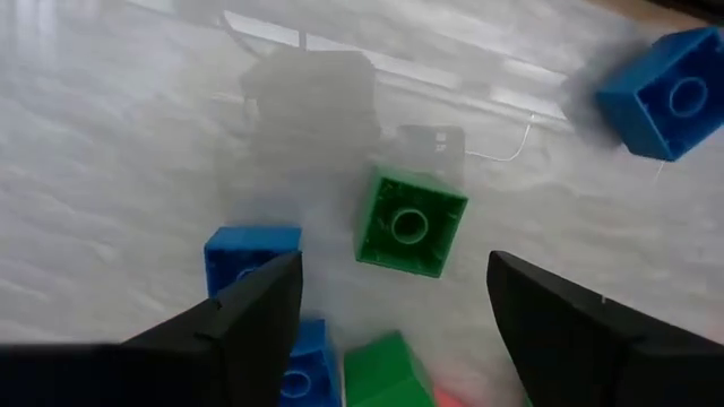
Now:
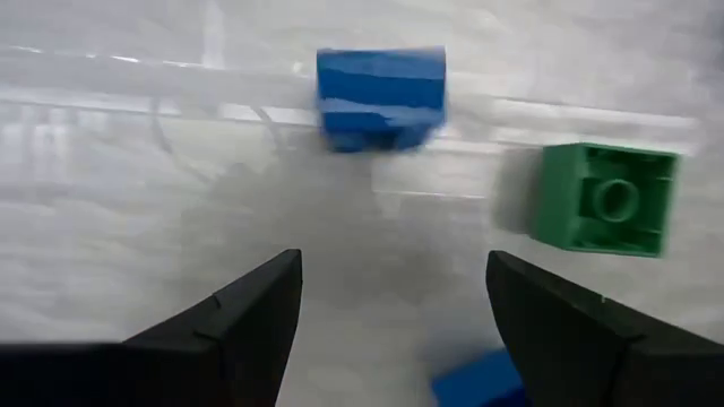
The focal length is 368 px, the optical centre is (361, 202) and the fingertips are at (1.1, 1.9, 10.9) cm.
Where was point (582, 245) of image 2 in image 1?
[374, 259]
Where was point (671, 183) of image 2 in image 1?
[456, 221]
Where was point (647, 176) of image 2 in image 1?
[441, 211]
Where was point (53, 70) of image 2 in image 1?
out of view
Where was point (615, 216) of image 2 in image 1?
[407, 239]
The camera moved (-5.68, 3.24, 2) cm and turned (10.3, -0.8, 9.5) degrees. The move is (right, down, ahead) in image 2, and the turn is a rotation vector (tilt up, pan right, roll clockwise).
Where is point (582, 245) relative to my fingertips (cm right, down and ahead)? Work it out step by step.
In image 1: (374, 259)
Lens distortion: small
Corrected for the turn = (374, 259) rotated by (-10.3, 0.8, -9.5) degrees = (395, 326)
Shift in x = 395 - 582 = -187 px
Pixels from centre = 395 - 361 = 34 px
Depth = (focal length * move right - pixels from centre * move ahead) / shift = (368 * (-5.68) - 34 * 2) / (-187) = (-2090.24 - 68) / (-187) = -2158.24 / (-187) = 11.5 cm
Right of the camera = (x - centre x) * depth / focal length = (582 - 361) * 11.5 / 368 = 6.9 cm
Down from the camera = (y - centre y) * depth / focal length = (245 - 202) * 11.5 / 368 = 1.3 cm
From the fingertips = (right, down, depth) - fingertips = (6.9, 1.3, 11.5) - (1.1, 1.9, 10.9) = (5.8, -0.6, 0.6) cm
Between the fingers? no
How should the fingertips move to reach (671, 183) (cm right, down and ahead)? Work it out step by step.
In image 1: (456, 221)
Lens distortion: small
Corrected for the turn = (456, 221) rotated by (-10.3, 0.8, -9.5) degrees = (471, 272)
Shift in x = 471 - 671 = -200 px
Pixels from centre = 471 - 361 = 110 px
Depth = (focal length * move right - pixels from centre * move ahead) / shift = (368 * (-5.68) - 110 * 2) / (-200) = (-2090.24 - 220) / (-200) = -2310.24 / (-200) = 11.6 cm
Right of the camera = (x - centre x) * depth / focal length = (671 - 361) * 11.6 / 368 = 9.8 cm
Down from the camera = (y - centre y) * depth / focal length = (183 - 202) * 11.6 / 368 = -0.6 cm
From the fingertips = (right, down, depth) - fingertips = (9.8, -0.6, 11.6) - (1.1, 1.9, 10.9) = (8.7, -2.5, 0.7) cm
Between the fingers? no
